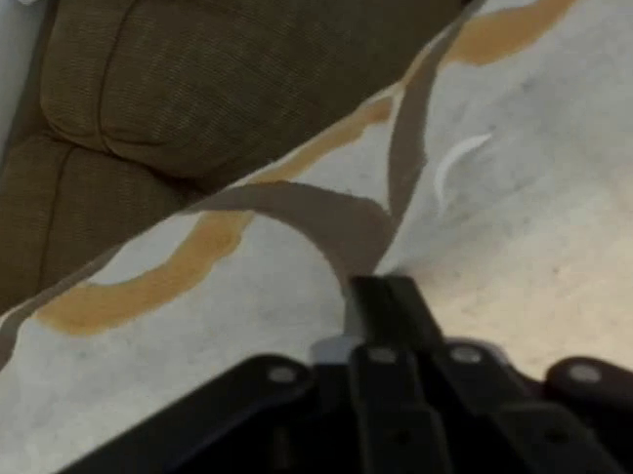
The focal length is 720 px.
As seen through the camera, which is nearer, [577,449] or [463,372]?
[577,449]

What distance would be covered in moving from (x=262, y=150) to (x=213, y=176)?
0.06 m

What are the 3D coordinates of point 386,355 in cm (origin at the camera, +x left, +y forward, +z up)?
(-1.2, 12.9, -2.1)

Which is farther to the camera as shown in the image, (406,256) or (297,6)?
(297,6)

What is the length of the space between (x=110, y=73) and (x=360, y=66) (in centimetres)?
27.7

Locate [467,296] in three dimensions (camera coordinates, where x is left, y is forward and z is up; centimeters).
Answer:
(-3.6, 17.9, -1.5)

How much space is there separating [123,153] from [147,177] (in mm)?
36

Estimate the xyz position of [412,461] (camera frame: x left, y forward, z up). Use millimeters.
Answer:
(-12, 93, -29)

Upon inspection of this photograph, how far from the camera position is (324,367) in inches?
5.26

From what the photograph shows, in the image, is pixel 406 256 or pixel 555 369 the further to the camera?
pixel 406 256

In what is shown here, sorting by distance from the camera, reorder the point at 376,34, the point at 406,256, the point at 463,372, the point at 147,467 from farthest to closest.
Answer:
the point at 376,34 > the point at 406,256 > the point at 463,372 > the point at 147,467

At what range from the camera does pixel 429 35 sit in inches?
34.86

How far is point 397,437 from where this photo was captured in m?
0.10

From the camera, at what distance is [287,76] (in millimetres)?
758

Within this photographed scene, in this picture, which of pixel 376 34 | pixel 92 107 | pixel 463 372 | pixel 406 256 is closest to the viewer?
pixel 463 372

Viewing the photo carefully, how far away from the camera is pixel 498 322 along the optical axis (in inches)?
7.12

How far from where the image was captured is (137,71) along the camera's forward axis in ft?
2.31

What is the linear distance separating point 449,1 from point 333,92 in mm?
230

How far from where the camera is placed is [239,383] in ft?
0.38

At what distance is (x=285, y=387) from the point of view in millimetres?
117

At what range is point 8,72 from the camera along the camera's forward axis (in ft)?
2.56

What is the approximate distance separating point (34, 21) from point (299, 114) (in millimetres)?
324

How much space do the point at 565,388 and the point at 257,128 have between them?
0.66 m
